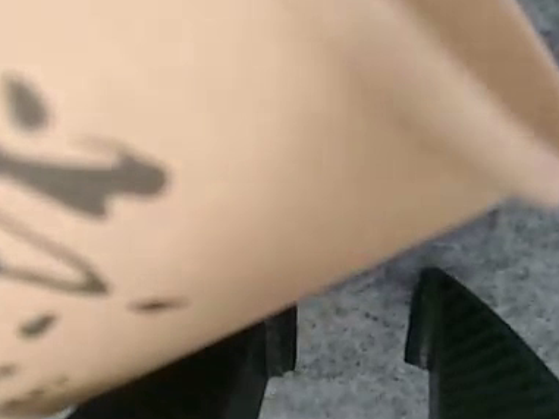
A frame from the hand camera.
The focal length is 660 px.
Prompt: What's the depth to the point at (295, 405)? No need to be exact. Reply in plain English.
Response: The point at (295, 405) sits about 5 inches away.

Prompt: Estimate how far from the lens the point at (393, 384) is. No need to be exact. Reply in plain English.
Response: The point at (393, 384) sits about 5 inches away.

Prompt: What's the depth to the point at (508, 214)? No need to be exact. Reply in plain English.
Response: 5 inches.

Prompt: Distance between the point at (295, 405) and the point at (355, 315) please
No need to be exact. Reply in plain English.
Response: roughly 1 inch

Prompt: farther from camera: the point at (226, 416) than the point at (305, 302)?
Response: nope

